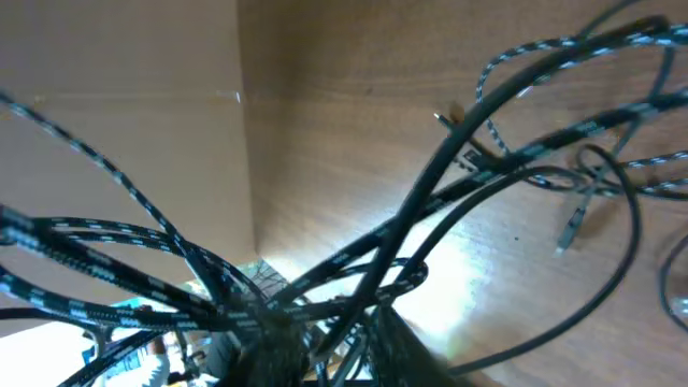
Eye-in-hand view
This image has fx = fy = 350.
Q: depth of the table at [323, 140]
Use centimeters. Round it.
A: roughly 55 centimeters
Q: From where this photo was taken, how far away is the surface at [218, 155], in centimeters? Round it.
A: roughly 77 centimeters
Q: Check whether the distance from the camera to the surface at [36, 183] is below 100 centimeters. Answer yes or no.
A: yes
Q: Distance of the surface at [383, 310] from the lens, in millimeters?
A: roughly 86 millimeters
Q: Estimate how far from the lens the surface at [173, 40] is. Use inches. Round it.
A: roughly 26 inches
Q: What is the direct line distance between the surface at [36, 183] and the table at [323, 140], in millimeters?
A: roughly 510 millimeters
